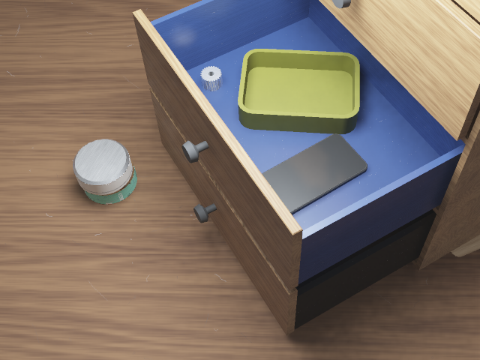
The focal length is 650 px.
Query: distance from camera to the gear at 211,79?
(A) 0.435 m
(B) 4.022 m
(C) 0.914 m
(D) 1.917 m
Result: C
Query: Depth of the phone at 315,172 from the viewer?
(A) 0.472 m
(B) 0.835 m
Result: B
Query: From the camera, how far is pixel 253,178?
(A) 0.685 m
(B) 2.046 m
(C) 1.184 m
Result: A
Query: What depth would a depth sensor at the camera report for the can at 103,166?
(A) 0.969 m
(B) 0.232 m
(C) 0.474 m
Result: A
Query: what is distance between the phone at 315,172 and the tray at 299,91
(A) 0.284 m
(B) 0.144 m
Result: B
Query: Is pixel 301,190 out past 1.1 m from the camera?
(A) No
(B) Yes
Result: A
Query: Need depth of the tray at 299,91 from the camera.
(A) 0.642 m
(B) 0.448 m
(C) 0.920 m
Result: C
